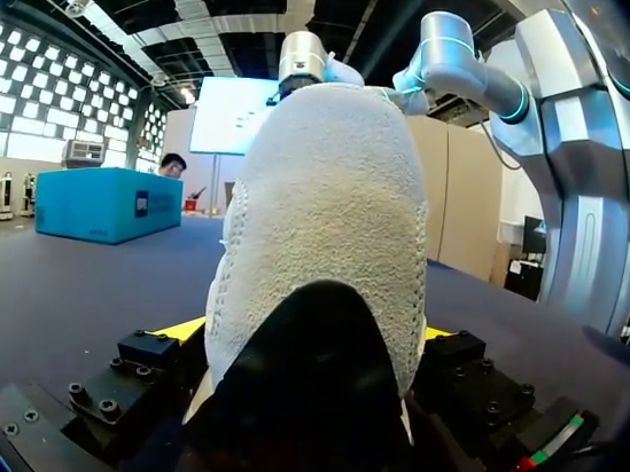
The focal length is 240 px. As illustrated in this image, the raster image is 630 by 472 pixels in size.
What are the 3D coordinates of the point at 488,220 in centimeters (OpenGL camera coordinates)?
(204.2, 16.7, -232.3)

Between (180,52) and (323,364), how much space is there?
6846mm

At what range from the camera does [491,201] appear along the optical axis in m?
2.288

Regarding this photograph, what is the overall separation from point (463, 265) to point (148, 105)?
817.2 centimetres

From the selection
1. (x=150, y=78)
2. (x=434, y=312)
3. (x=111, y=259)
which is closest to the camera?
(x=434, y=312)

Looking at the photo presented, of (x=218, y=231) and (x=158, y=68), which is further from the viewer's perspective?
(x=158, y=68)

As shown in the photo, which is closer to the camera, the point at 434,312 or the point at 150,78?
the point at 434,312

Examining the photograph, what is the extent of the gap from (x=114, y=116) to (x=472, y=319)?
7147 mm

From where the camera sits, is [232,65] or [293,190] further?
[232,65]

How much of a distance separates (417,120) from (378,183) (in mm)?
2629

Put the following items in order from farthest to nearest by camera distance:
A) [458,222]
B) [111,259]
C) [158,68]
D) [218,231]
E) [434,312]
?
[158,68] > [458,222] > [218,231] > [111,259] > [434,312]

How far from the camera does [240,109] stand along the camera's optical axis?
62.00 inches

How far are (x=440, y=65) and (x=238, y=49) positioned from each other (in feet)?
19.700

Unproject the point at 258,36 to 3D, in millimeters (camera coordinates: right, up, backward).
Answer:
(-1162, 4345, -3832)

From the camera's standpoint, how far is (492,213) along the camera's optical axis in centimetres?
231.1

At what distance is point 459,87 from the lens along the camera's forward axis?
0.365 m

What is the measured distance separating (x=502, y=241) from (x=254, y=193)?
127.16 inches

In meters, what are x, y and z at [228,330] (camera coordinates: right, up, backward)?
(-0.022, -0.025, -0.058)

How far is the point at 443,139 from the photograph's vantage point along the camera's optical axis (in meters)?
2.193

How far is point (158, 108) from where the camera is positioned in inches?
213.76

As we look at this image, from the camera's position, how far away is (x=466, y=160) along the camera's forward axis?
87.44 inches

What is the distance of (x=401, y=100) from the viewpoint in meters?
0.652

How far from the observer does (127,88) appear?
415.8cm
